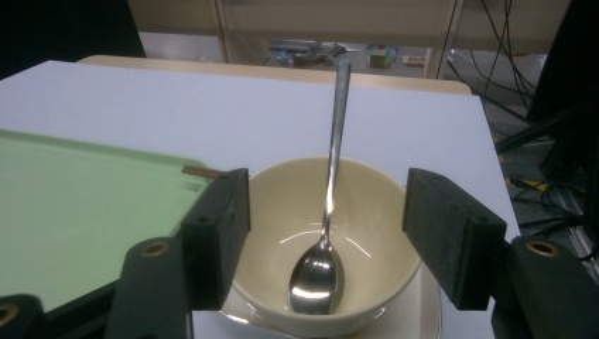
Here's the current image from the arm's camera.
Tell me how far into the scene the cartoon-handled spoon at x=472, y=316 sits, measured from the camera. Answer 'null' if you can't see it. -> null
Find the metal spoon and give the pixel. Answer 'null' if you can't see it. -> x=325, y=233
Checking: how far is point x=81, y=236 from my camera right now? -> 26.2 cm.
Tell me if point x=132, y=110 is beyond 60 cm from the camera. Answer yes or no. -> no
